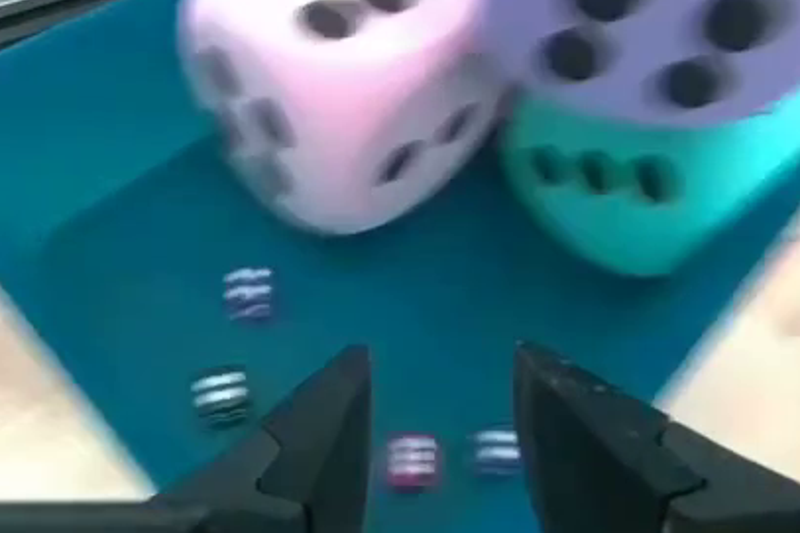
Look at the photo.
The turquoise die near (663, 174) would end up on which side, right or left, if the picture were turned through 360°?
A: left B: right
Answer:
B: right
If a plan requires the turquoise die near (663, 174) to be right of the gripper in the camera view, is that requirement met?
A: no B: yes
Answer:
B: yes
